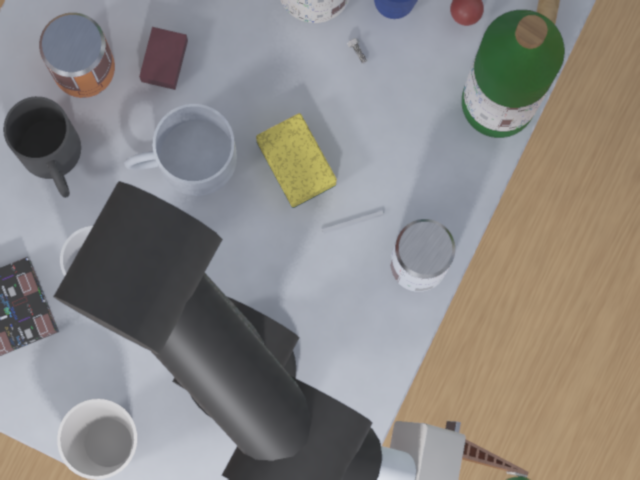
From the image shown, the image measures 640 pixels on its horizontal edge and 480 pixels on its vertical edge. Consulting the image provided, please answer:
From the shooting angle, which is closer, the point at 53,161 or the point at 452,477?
the point at 452,477

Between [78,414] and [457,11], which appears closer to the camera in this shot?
[78,414]

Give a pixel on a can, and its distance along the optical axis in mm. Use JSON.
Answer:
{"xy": [77, 55], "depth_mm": 1971}

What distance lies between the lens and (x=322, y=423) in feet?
5.019

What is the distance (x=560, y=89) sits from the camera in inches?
112.69

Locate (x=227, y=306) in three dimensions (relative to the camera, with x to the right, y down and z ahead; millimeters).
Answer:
(-76, 54, 1452)

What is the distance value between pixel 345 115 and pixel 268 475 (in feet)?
2.156

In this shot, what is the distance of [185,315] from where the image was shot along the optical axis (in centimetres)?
141.0

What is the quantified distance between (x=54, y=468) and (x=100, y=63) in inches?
38.28

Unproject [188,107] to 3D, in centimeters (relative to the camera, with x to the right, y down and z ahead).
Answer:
(-14.8, -14.9, 200.1)

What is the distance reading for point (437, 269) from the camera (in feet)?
6.317

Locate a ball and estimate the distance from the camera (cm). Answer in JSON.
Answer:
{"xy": [467, 11], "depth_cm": 205.7}

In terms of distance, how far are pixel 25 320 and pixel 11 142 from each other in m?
0.202

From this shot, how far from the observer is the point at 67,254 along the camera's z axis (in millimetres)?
1951

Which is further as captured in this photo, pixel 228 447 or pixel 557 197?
pixel 557 197

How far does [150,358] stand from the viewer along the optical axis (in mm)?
2030

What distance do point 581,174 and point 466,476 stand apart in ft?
1.692

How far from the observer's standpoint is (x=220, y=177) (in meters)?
2.005

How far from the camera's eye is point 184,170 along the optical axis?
206.0 cm
